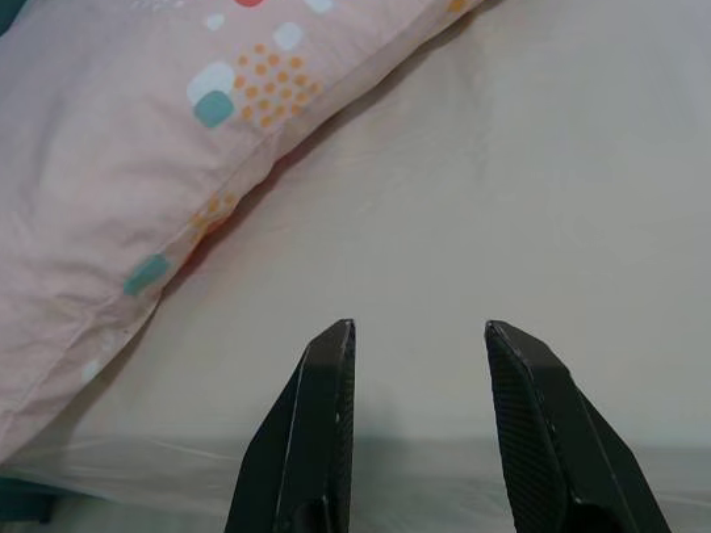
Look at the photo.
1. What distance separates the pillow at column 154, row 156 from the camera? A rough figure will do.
35cm.
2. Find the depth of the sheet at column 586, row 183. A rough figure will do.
36cm.
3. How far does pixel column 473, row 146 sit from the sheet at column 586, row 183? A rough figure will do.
9cm.
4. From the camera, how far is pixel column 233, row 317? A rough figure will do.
40cm.
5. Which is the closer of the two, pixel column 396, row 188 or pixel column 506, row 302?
Pixel column 506, row 302.
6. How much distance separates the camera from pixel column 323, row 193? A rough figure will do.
42cm.
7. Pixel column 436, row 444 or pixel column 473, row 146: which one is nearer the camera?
Pixel column 436, row 444.
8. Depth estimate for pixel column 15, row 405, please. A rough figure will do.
33cm.
